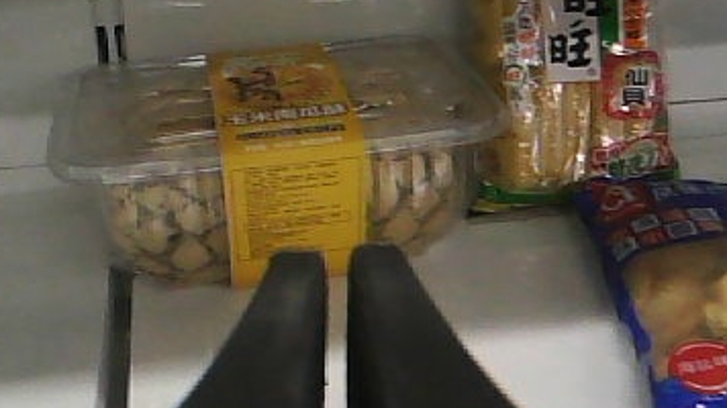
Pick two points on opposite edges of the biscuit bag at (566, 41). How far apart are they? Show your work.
Real size: about 10.4 cm
Edges: (473, 45), (650, 39)
Apparent size = sqrt((650 - 473)^2 + (45 - 39)^2) = 177 px
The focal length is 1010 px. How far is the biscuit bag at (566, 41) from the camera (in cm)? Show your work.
Depth = focal length * real size / apparent size = 1010 * 10.4 / 177 = 59.3 cm
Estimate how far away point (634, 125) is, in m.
0.599
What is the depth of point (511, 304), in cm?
51.7
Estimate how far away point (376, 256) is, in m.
0.112
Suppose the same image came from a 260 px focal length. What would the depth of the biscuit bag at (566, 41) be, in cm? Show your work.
Depth = focal length * real size / apparent size = 260 * 10.4 / 177 = 15.3 cm
